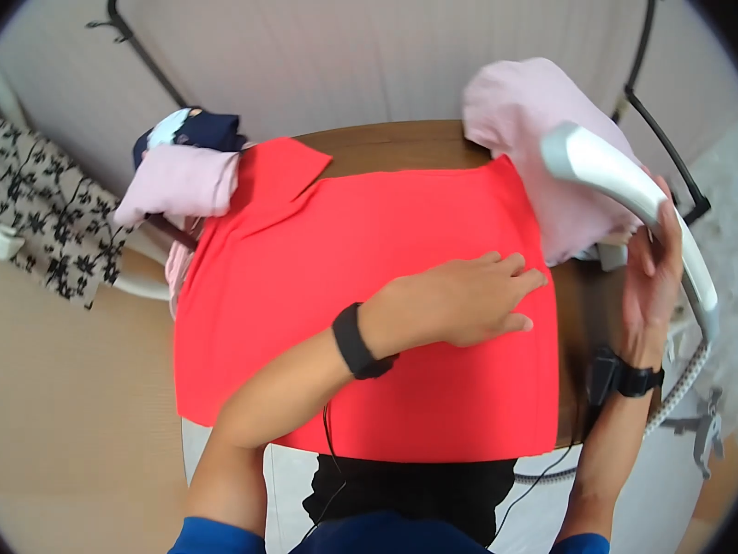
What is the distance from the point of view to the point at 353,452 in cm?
30.0

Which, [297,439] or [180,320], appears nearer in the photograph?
[297,439]

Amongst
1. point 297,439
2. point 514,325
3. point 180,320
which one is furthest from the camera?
point 180,320

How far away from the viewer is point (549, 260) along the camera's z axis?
0.319m

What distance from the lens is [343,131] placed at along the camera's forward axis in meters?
0.465

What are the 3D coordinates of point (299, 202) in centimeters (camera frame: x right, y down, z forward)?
(-10.7, -11.6, 42.3)

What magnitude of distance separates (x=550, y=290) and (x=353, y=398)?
284 millimetres

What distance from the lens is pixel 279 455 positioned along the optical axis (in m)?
0.931

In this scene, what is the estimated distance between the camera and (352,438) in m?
0.306

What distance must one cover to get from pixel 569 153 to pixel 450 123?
0.292 meters

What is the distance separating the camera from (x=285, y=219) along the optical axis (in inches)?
16.30

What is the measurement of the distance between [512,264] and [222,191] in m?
0.400

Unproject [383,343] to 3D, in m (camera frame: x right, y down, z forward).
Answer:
(0.010, 0.047, 0.199)

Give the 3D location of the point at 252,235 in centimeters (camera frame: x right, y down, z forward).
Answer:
(-18.4, -6.7, 42.1)

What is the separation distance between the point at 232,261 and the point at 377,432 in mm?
327

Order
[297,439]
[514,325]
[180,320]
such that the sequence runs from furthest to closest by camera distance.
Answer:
[180,320]
[297,439]
[514,325]

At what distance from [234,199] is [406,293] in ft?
1.355

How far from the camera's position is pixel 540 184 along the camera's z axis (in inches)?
11.37

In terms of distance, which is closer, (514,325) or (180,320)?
(514,325)

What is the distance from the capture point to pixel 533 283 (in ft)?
0.800

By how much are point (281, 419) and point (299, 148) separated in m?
0.458

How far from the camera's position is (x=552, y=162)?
19.4 centimetres
